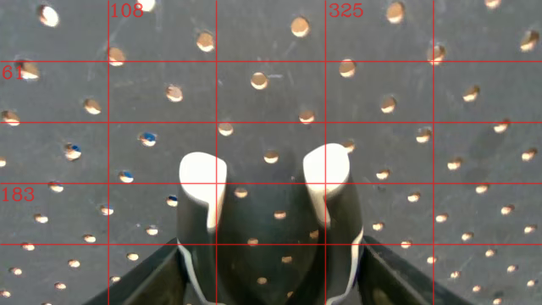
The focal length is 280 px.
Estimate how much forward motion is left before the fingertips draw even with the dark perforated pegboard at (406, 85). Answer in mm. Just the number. 15
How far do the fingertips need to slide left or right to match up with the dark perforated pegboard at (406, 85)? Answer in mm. right: 43
